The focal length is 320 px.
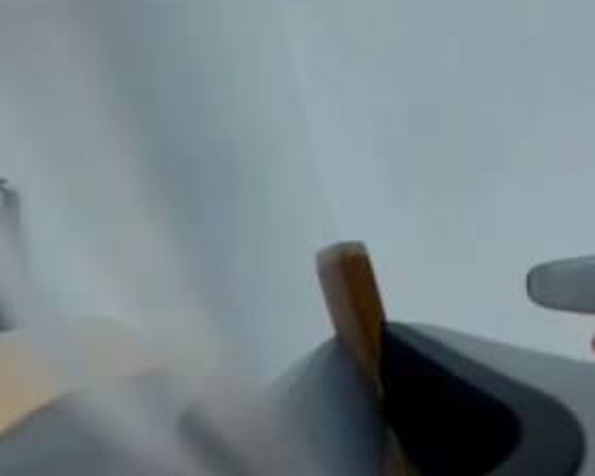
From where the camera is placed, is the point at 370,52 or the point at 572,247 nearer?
the point at 572,247

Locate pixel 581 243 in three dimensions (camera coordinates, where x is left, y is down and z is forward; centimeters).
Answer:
(-62.2, 4.2, 55.8)

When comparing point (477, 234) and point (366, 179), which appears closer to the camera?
point (477, 234)

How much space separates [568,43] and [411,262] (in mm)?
699

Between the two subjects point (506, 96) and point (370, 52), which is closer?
point (506, 96)

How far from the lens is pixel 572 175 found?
0.56 m

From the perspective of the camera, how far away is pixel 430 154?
2.204 ft

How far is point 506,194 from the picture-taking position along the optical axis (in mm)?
616

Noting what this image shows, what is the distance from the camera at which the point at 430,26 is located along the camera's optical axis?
2.159 ft

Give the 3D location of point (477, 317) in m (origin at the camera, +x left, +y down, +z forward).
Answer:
(-0.380, 0.187, 0.637)

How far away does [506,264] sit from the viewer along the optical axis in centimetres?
61.2

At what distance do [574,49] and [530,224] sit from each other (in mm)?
480

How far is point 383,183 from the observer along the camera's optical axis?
0.71m

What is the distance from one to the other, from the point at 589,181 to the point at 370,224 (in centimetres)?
52.9

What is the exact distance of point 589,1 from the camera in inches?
19.35

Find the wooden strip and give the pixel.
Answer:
(351,317)

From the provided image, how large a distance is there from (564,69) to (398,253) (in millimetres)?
626

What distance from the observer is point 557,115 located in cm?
56.2
